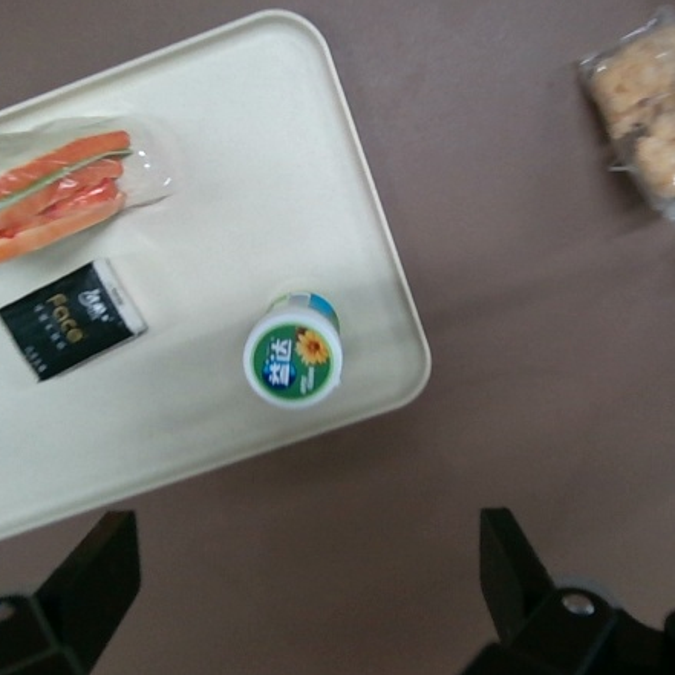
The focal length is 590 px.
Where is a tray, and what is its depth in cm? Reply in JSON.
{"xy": [39, 450], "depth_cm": 41.7}
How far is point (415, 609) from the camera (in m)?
0.449
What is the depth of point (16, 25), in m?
0.361
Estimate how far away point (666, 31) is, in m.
0.347
